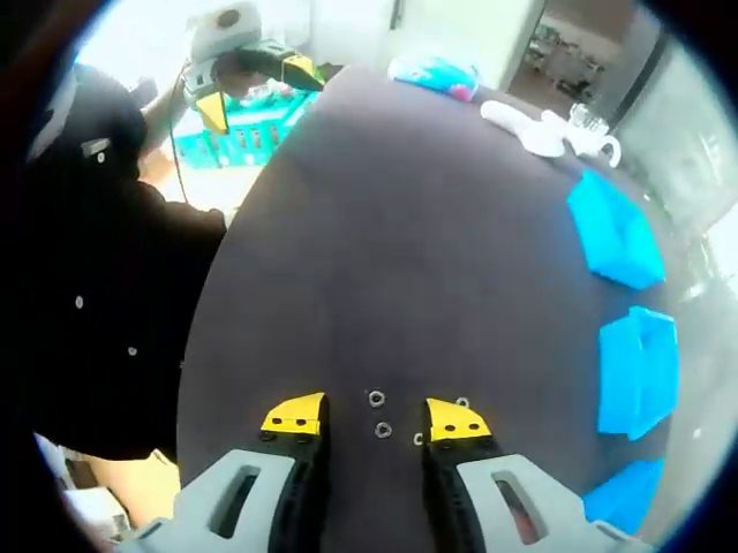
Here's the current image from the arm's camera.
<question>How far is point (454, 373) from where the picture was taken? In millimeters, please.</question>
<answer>approx. 149 millimeters</answer>
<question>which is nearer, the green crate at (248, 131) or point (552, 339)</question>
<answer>point (552, 339)</answer>
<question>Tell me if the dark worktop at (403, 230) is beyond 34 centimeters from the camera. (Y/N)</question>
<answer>N</answer>
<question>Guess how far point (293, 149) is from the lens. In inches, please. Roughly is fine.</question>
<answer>approx. 8 inches</answer>
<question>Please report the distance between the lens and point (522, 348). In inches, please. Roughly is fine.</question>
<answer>approx. 6 inches</answer>
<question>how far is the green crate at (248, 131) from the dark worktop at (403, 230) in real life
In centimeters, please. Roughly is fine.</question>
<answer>approx. 123 centimeters</answer>
